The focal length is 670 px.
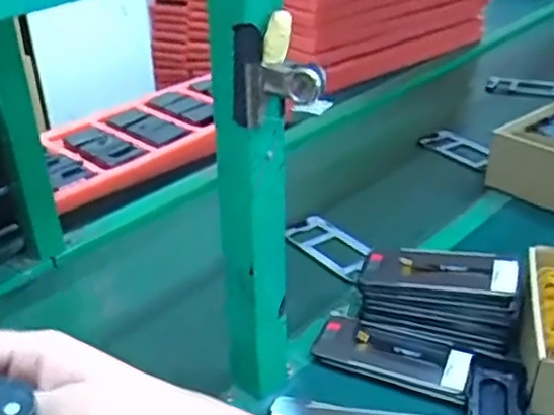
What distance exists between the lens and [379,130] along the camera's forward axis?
4.574 ft

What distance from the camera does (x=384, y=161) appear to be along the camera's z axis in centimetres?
139.4

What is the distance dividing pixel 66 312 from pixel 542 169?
0.691m

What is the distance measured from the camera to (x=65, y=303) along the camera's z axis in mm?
832

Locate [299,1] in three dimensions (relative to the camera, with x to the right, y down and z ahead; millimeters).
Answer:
(41, -403, 1367)

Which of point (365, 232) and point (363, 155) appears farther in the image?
point (363, 155)

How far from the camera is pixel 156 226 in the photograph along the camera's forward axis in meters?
0.952

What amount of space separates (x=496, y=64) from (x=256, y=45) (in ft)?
5.054

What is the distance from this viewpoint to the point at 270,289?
61.2 cm

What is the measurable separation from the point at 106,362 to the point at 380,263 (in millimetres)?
445

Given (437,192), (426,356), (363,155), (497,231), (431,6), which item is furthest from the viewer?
(431,6)

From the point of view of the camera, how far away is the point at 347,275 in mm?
886

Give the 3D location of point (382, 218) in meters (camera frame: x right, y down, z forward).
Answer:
(0.175, 0.019, 1.148)

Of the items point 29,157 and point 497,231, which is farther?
point 497,231

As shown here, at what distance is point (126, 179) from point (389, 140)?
1.988 ft

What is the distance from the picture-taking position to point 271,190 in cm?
55.7

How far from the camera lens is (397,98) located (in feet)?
4.995

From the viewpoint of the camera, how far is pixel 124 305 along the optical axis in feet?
2.775

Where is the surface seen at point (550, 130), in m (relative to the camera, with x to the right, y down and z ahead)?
(0.407, -0.113, 1.058)

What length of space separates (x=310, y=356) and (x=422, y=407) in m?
0.123

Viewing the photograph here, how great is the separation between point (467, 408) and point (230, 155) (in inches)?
13.48

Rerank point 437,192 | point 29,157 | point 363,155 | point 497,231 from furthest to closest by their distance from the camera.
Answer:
point 363,155 > point 437,192 > point 497,231 > point 29,157

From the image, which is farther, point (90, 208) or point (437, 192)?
point (437, 192)
